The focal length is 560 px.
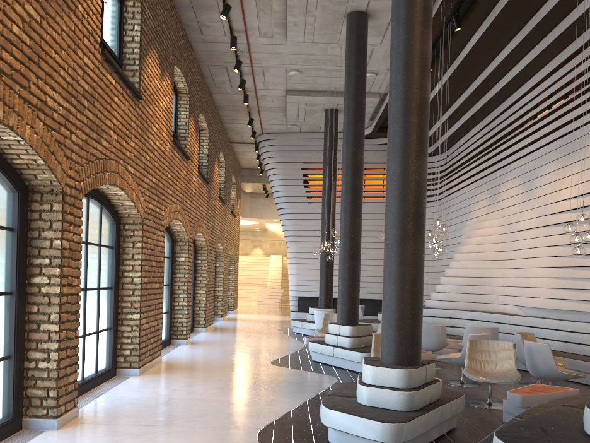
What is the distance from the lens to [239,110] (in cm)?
1600

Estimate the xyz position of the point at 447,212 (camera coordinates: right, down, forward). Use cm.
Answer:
(429, -24, 1575)

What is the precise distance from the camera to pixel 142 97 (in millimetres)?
7777

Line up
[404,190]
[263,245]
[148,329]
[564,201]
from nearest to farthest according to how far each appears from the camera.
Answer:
[404,190] → [148,329] → [564,201] → [263,245]

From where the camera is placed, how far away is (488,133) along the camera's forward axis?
533 inches

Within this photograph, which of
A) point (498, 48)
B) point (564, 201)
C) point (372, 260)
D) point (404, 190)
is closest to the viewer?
point (404, 190)

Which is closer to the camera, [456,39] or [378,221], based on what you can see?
[456,39]

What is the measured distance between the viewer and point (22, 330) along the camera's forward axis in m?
4.98

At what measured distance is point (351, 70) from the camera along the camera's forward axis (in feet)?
32.0

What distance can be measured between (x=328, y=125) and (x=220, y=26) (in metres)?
3.96

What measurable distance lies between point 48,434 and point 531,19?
9136 millimetres

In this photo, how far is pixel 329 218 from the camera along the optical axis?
1485 centimetres

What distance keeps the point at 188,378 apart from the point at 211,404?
165cm

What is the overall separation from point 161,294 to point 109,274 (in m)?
1.63

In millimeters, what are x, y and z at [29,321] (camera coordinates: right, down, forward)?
(-2460, 921, 5053)

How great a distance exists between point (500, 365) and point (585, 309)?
2.92 m

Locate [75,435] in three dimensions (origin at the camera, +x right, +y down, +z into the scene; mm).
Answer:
(-1958, 1904, 4769)

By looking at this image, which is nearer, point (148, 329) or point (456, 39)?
point (148, 329)

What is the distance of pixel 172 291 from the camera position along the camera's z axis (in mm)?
11633

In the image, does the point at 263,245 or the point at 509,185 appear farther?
the point at 263,245

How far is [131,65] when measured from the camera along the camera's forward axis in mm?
7822

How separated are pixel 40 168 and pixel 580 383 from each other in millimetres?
7950

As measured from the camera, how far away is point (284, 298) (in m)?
36.5
